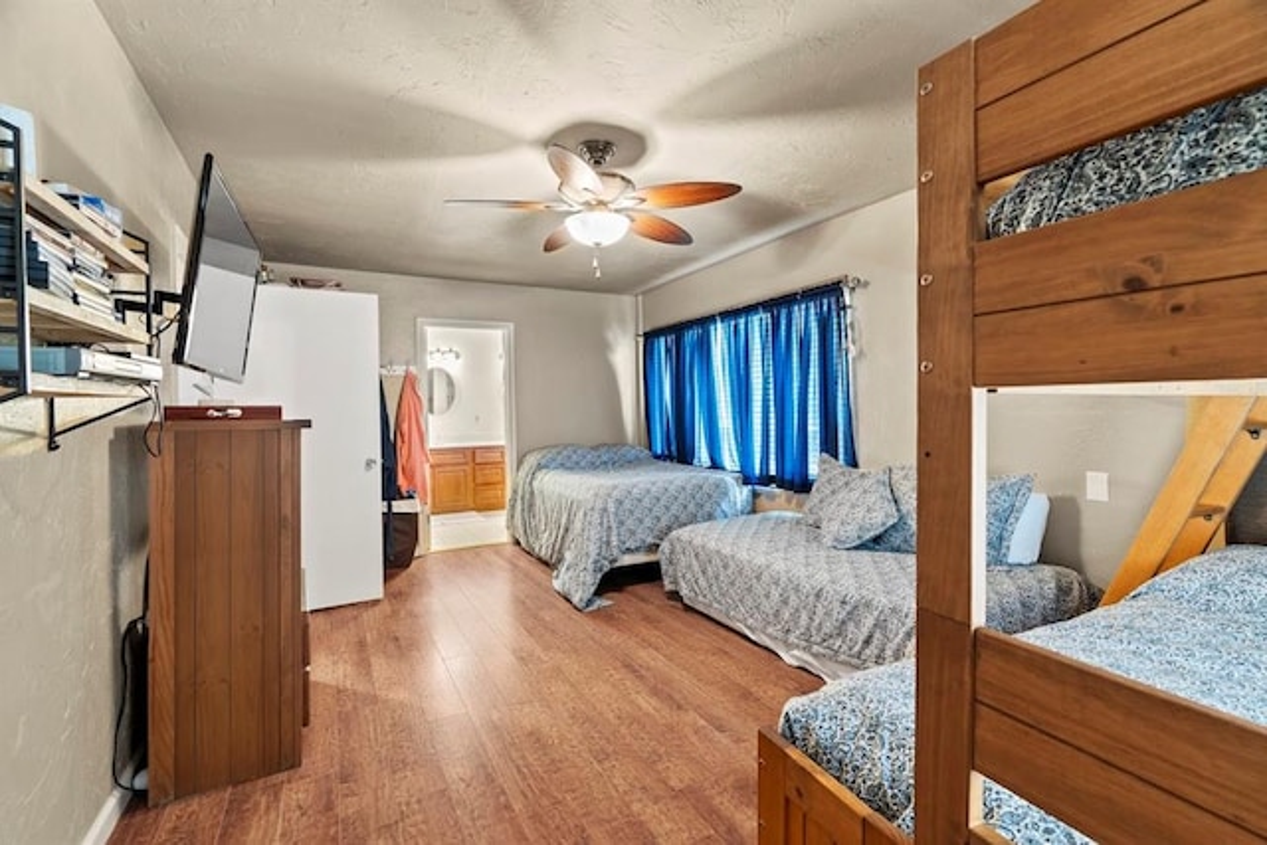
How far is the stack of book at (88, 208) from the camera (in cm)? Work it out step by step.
Opposite edges: (46, 181), (123, 235)
Physical size ≈ 21.5 cm
Apparent size = √((123 − 46)² + (235 − 181)²) = 94 px
Focal length ≈ 590 px
Depth = focal length × physical size ÷ apparent size = 590 × 21.5 ÷ 94 = 134.9 cm
